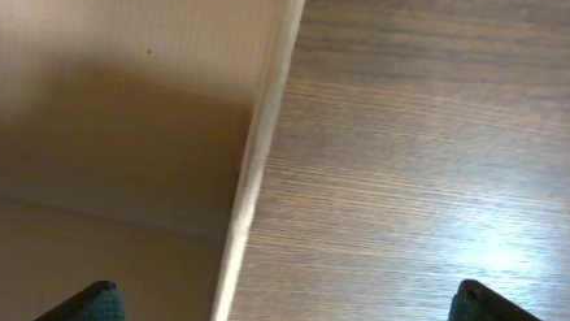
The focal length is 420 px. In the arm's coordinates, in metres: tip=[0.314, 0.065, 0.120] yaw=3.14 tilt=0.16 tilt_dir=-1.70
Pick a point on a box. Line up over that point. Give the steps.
Box: at (85, 46)
Where the gripper would land: (286, 144)
Offset right in the picture ≈ -0.095 m
Offset up in the picture ≈ 0.049 m
Picture right, in the arm's axes = (cos(yaw), sin(yaw)) = (cos(3.14), sin(3.14)) = (-1.000, 0.002)
Picture up, in the arm's axes = (-sin(yaw), cos(yaw)) = (-0.002, -1.000)
Move = offset right × picture right + offset up × picture up = -0.095 × (-1.000, 0.002) + 0.049 × (-0.002, -1.000) = (0.095, -0.049) m
Goal = tip + move = (0.314, 0.065) + (0.095, -0.049) = (0.409, 0.016) m
Distance to move = √(0.095² + (-0.049)²) = 0.107 m
Already lined up (within 0.02 m)? 0.107 ≥ 0.02, so no
